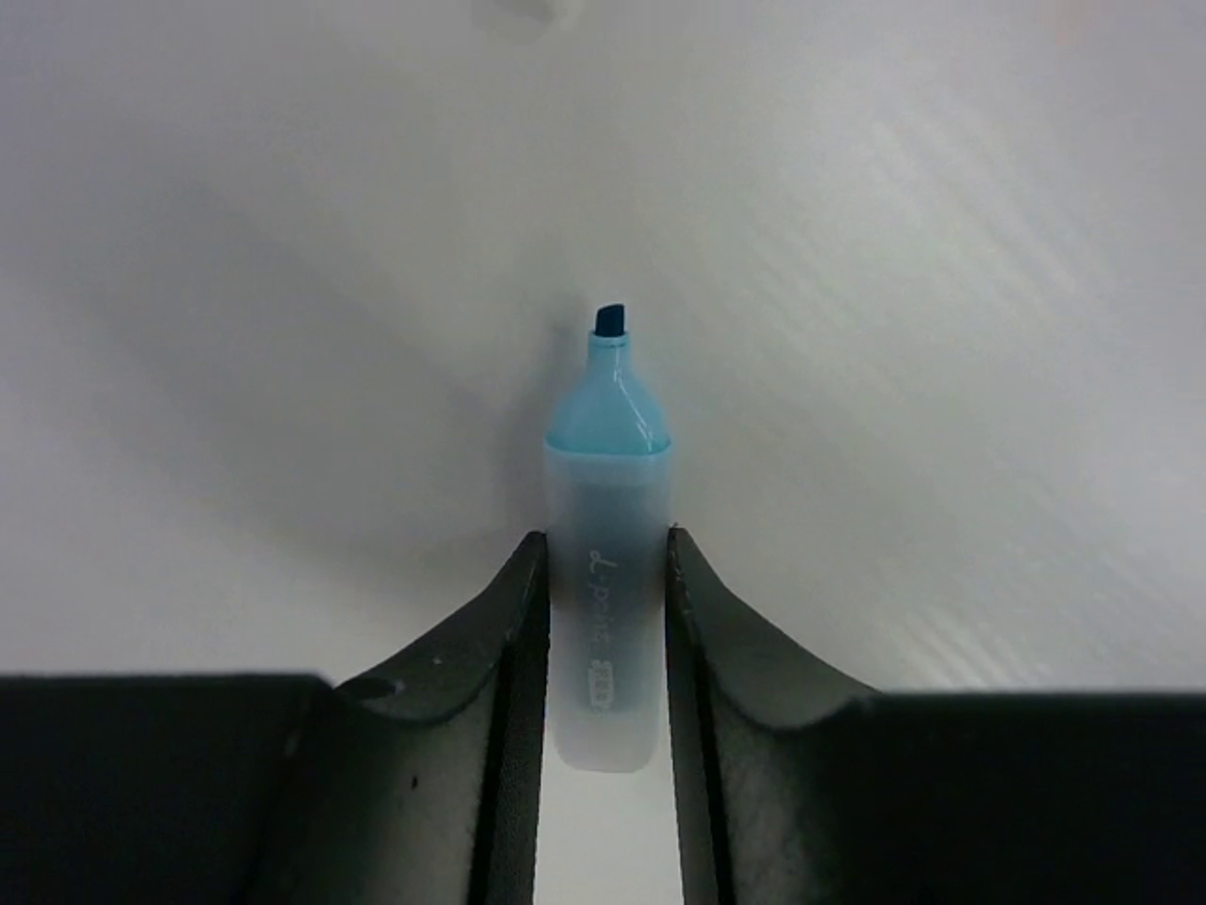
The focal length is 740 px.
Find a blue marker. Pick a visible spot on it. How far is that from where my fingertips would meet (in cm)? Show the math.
Where the fingertips would meet: pixel (605, 548), depth ≈ 14.9 cm
Blue marker: pixel (605, 442), depth ≈ 12.7 cm
Ahead = object depth - fingertip depth = 12.7 - 14.9 = -2.2 cm
Right of the fingertips ≈ 0.0 cm
Down from the fingertips ≈ -2.1 cm
Straight-line distance = √(ahead² + right² + down²) = √((-2.2)² + 0.0² + (-2.1)²) = 3.0 cm
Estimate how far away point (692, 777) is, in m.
0.093
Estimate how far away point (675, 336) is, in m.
0.138
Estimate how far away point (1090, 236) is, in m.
0.135
